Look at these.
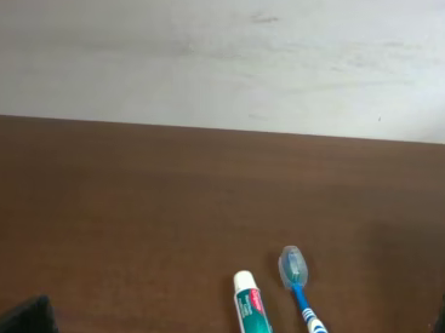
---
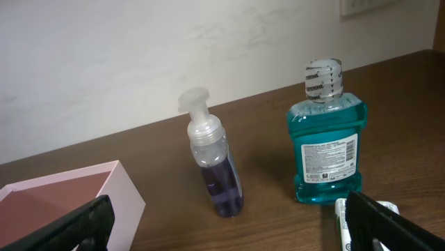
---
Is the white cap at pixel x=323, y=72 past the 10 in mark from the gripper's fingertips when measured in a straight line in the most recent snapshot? no
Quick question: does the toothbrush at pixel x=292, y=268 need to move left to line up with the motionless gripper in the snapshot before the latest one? yes
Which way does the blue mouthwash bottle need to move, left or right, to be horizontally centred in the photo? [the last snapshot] left
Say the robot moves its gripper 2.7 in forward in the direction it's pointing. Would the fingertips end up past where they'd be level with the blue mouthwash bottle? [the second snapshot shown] no
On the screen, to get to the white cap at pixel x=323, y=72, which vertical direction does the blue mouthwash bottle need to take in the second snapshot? up
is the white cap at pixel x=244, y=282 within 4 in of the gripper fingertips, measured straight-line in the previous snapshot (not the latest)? no
